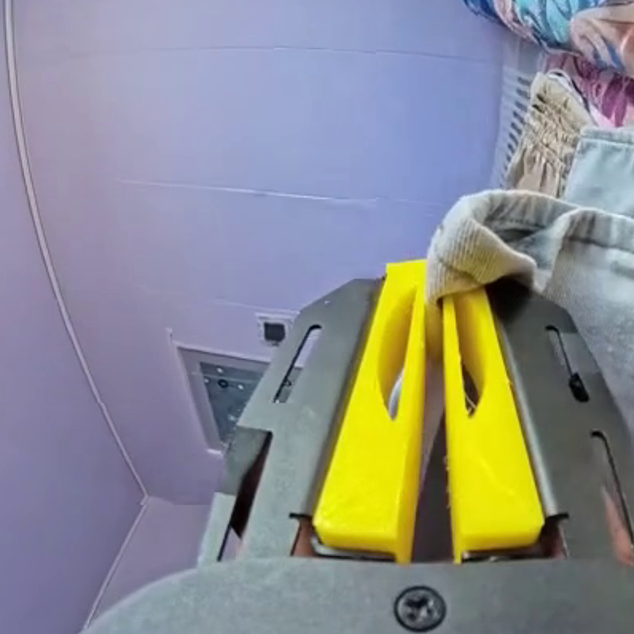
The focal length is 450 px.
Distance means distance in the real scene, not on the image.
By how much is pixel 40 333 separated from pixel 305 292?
154.2 centimetres

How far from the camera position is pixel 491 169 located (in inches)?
53.53

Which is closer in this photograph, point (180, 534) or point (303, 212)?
point (303, 212)

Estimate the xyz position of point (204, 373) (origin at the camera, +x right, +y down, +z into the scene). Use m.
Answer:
(-0.590, 0.295, 2.368)

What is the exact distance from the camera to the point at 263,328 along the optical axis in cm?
206.5

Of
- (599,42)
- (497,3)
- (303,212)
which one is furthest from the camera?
(303,212)

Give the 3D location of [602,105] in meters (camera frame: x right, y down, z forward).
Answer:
(0.334, -0.254, 0.426)

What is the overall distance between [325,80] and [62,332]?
2.02m

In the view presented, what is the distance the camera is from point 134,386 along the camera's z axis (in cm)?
261.0

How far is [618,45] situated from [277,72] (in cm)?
134.6

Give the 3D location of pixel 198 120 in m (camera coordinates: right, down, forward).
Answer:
(-0.465, -0.701, 1.568)

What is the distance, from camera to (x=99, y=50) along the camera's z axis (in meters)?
1.50

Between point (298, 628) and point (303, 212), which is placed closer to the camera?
point (298, 628)

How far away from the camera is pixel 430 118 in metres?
1.34

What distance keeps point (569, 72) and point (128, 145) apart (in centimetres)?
167.2

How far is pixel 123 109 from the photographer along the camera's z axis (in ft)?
5.31

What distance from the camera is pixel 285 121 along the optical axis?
4.876 feet

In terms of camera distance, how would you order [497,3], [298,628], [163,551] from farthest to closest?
[163,551], [497,3], [298,628]

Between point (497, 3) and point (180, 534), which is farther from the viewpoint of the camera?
point (180, 534)

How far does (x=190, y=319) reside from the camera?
2.16 m

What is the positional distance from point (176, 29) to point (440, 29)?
927 mm

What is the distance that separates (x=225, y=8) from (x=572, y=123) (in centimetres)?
133.3

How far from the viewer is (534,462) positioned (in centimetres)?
6.5
